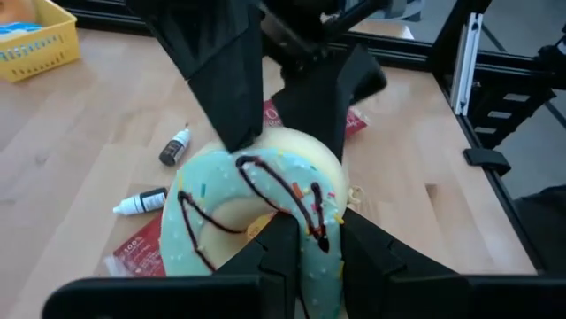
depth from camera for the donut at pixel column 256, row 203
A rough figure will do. In camera coordinates, the donut at pixel column 256, row 203 has a depth of 95 mm.
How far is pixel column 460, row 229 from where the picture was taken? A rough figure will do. From the viewpoint of this photo, pixel column 460, row 229 is 302 mm away.
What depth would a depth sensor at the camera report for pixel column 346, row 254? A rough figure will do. Judging by eye, pixel column 346, row 254 is 82 mm from the camera.
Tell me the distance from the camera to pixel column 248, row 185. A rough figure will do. Judging by eye, pixel column 248, row 185 is 93 mm from the camera.
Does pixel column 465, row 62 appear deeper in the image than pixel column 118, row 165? Yes.
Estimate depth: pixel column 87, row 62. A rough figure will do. Pixel column 87, row 62 appears at a camera distance of 399 mm.
